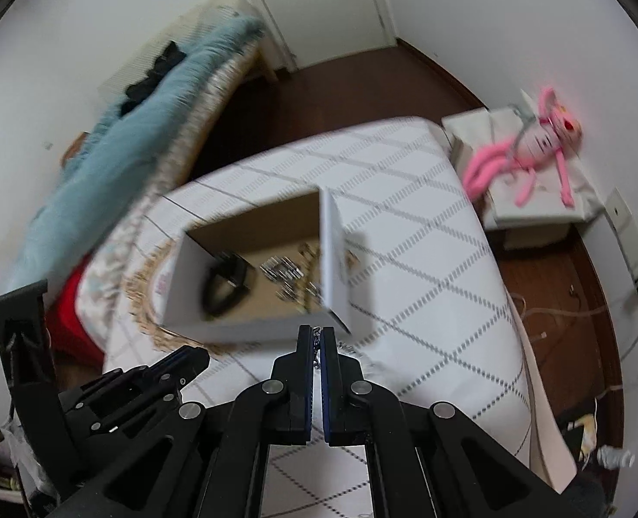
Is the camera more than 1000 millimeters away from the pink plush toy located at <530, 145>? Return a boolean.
false
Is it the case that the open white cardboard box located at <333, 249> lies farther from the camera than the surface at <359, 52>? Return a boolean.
false
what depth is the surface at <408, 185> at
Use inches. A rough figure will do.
12 inches
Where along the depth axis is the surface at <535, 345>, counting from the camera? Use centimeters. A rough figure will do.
49 centimeters
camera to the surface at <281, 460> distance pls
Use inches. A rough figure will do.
8 inches
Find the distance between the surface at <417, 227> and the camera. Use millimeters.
270 millimeters
